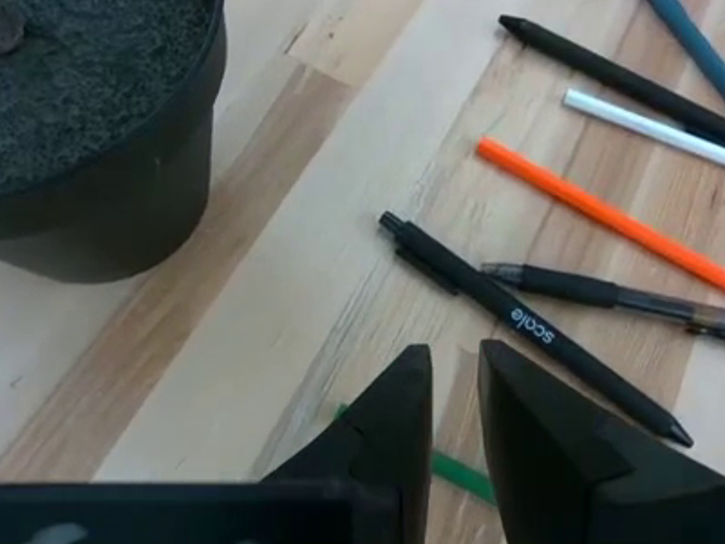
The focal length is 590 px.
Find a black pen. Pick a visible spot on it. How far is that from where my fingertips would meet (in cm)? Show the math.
Where the fingertips would meet: pixel (452, 368), depth ≈ 11.0 cm
Black pen: pixel (422, 252), depth ≈ 23.3 cm
Ahead = object depth − fingertip depth = 23.3 − 11.0 = 12.3 cm
Right of the fingertips ≈ -0.1 cm
Down from the fingertips ≈ -2.4 cm
Total distance = √(ahead² + right² + down²) = √(12.3² + (-0.1)² + (-2.4)²) = 12.5 cm
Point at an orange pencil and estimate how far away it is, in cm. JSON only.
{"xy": [507, 159], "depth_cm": 25.7}
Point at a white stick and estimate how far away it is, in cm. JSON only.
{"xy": [579, 100], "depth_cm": 27.5}
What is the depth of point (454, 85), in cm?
27.4
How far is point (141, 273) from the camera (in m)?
0.222
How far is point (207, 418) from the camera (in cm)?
20.5
